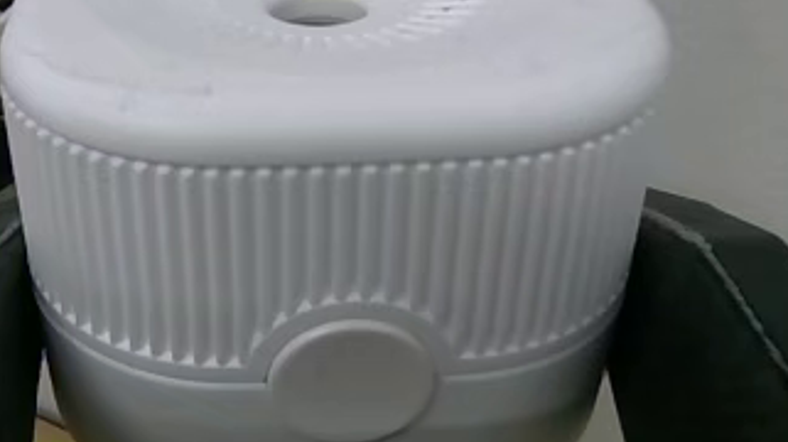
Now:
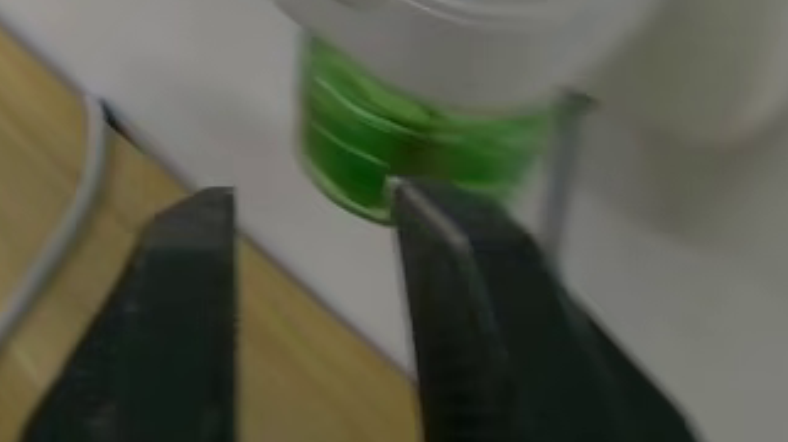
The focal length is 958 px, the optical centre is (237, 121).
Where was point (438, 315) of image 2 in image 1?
on the gripper
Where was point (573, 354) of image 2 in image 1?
on the gripper
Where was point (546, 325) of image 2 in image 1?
on the gripper
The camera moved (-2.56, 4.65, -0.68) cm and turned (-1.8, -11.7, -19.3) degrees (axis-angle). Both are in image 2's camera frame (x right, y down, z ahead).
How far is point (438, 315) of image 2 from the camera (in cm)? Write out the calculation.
Same point in image 1: it moves with the camera, so can't triangulate
Depth ≈ 8.0 cm
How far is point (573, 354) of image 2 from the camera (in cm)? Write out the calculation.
Same point in image 1: it moves with the camera, so can't triangulate
Depth ≈ 7.0 cm
